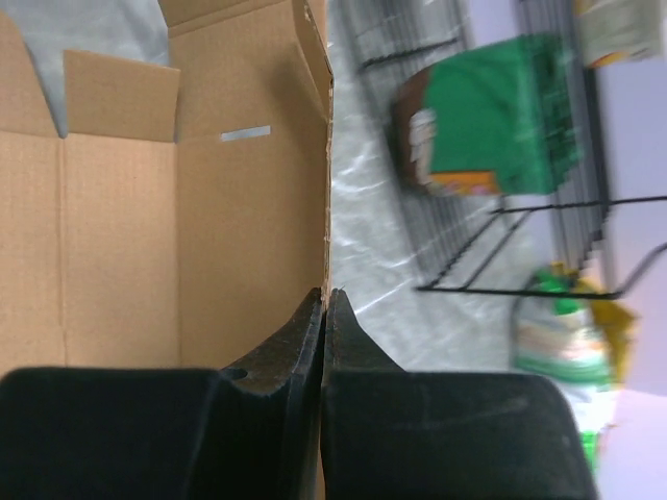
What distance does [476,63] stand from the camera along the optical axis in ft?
1.017

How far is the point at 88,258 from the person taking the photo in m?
0.193

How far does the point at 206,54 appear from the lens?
202 mm

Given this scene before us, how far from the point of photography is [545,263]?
2.126ft

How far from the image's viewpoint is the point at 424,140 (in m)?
0.340

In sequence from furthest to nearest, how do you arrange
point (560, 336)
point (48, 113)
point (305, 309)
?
point (560, 336) → point (48, 113) → point (305, 309)

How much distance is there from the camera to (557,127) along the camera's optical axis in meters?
0.303

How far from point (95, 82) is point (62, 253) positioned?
0.269 feet

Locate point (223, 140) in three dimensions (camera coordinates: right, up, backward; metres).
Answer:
(-0.058, 0.053, -0.202)

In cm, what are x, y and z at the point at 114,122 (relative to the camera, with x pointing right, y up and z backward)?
(-11.2, 6.2, -20.1)

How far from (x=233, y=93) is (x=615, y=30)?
0.295 meters

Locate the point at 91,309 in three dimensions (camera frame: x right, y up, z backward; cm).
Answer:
(-11.9, -3.0, -19.3)

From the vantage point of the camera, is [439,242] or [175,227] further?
[439,242]

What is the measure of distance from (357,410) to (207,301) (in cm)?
19.2

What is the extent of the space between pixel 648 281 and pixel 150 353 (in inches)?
24.61

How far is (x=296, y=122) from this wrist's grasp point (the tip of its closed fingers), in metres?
0.083

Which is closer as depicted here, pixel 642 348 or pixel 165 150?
pixel 165 150

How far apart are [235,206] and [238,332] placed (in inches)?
2.46

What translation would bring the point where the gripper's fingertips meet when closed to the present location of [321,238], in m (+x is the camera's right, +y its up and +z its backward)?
(-0.003, 0.022, -0.024)

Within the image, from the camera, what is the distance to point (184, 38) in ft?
0.679

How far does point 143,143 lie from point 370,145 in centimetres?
19.8

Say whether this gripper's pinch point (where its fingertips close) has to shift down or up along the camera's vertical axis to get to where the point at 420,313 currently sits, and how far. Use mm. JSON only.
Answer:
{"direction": "down", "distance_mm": 47}

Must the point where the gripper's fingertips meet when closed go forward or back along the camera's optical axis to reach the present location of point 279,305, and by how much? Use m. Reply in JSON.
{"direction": "forward", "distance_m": 0.041}

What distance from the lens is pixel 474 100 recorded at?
1.011 feet

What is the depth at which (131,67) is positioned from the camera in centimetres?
20.0

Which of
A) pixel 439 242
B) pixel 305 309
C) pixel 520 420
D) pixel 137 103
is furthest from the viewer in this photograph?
pixel 439 242
